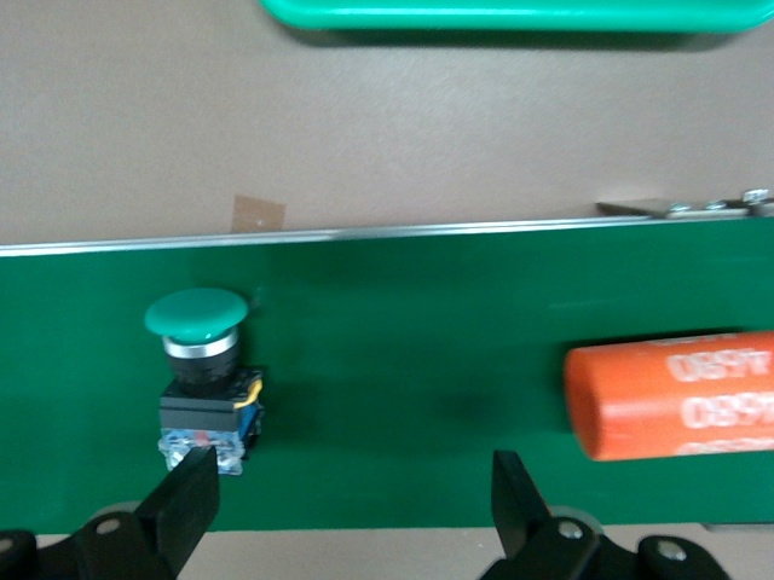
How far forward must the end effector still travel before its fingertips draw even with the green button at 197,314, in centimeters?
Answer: 3.0 centimeters
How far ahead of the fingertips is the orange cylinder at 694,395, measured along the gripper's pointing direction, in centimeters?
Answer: 1.3 centimeters
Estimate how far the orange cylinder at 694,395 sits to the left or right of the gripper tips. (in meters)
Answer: Right: 0.126 meters
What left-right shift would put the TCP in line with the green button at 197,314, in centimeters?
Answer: Left: 6.6 centimeters
